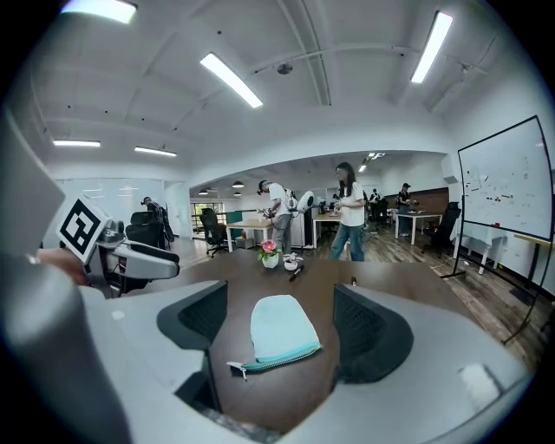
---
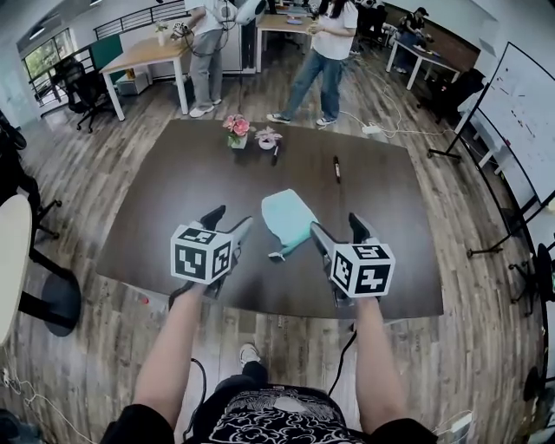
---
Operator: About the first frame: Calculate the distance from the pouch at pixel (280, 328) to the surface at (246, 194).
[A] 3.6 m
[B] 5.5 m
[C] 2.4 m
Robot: B
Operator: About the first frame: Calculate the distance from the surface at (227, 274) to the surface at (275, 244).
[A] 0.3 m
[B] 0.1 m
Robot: A
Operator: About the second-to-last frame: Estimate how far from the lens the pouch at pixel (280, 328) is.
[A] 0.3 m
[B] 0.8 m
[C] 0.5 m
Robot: A
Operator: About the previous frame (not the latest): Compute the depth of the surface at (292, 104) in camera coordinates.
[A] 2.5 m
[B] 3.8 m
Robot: A
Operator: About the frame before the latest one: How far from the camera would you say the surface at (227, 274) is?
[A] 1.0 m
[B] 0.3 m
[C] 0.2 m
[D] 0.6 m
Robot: D
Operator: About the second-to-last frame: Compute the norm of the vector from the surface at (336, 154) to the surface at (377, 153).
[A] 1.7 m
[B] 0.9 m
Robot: B
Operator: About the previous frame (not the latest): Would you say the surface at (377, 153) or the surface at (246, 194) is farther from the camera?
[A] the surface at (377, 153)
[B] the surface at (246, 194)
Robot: B
